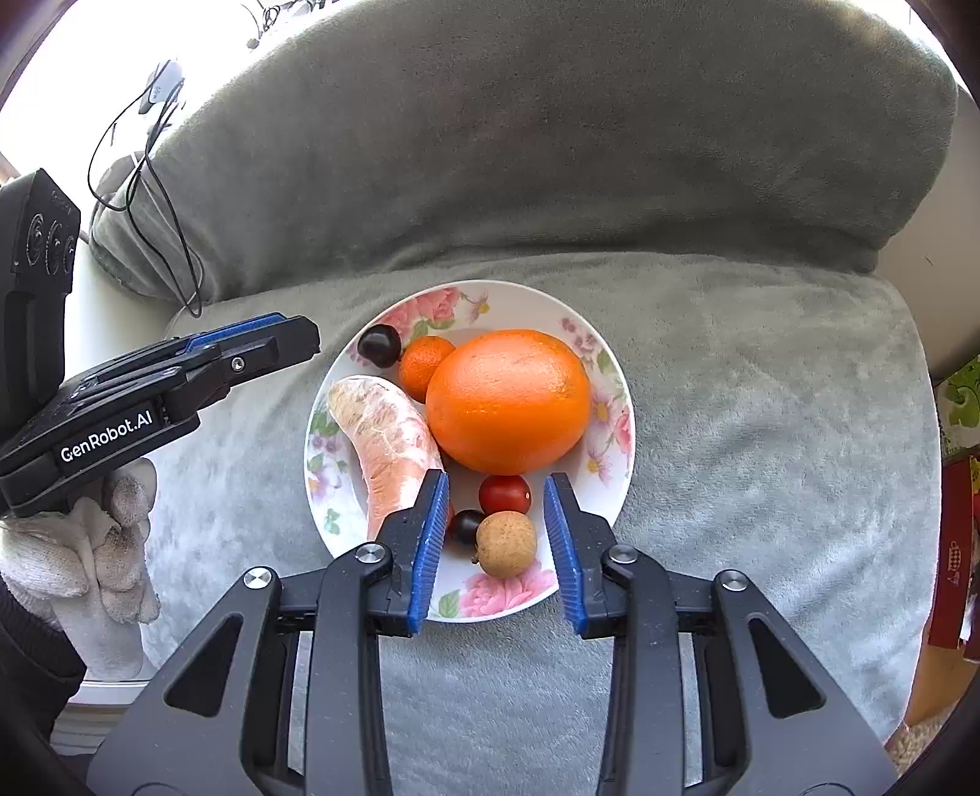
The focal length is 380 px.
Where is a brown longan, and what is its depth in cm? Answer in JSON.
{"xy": [507, 544], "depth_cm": 14.6}
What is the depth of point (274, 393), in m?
0.267
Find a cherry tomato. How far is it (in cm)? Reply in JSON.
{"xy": [504, 495], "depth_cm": 17.1}
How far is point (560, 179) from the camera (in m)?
0.201
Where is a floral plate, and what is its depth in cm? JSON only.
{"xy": [604, 368], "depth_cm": 17.3}
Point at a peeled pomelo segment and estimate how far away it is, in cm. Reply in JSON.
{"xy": [386, 435], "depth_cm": 16.2}
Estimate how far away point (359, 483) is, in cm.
20.2
